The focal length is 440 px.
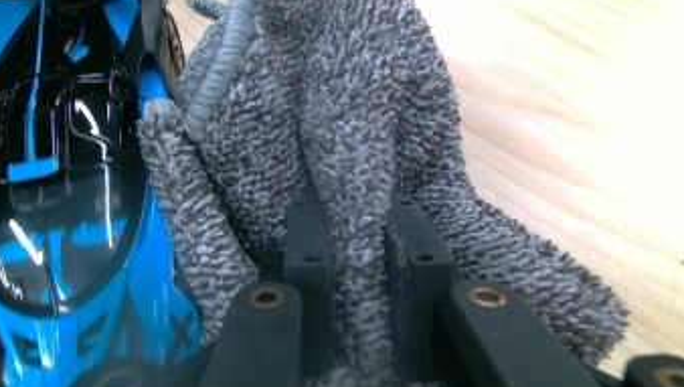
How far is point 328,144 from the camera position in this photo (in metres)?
0.08

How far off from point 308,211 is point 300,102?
0.02m

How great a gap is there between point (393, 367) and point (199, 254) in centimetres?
4.0

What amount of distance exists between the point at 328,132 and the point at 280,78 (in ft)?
0.05

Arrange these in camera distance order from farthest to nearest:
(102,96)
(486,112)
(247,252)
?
(486,112) → (102,96) → (247,252)

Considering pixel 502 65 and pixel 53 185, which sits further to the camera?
pixel 502 65

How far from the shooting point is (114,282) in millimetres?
97

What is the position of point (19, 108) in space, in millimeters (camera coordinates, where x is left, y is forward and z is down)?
(83, 107, -22)

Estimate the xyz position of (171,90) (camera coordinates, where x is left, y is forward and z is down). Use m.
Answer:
(0.049, 0.123, -0.030)

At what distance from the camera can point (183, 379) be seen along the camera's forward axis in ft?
0.19

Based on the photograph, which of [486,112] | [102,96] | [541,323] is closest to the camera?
[541,323]

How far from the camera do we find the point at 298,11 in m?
0.09

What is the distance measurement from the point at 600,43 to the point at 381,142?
0.13 m

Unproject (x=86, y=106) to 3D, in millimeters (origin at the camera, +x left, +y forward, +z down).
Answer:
(67, 110, -23)

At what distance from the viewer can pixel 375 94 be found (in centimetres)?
8.2

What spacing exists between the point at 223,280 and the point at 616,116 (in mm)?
142

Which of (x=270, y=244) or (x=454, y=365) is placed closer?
(x=454, y=365)

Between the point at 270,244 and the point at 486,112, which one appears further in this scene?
the point at 486,112

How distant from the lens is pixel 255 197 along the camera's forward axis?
86 mm

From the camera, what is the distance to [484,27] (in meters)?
0.17

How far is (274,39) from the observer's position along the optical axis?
86 mm

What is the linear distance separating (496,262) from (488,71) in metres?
0.09

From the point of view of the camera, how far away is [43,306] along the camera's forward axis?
0.307 ft
